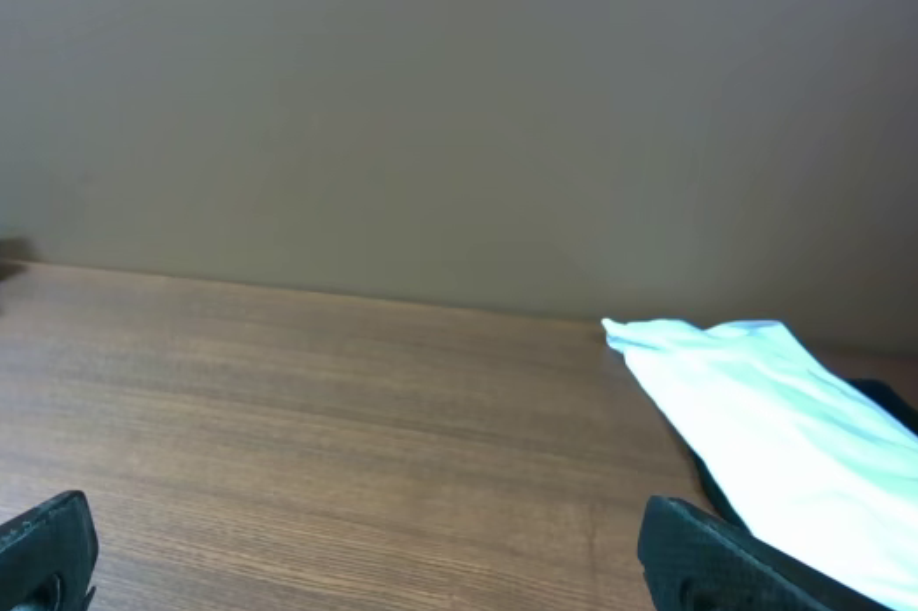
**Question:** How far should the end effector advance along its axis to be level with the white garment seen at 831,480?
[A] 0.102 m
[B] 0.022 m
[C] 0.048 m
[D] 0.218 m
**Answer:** [D] 0.218 m

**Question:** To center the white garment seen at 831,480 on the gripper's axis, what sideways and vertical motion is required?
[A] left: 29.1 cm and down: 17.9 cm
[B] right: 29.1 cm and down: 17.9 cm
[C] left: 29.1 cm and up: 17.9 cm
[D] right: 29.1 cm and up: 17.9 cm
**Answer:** [B] right: 29.1 cm and down: 17.9 cm

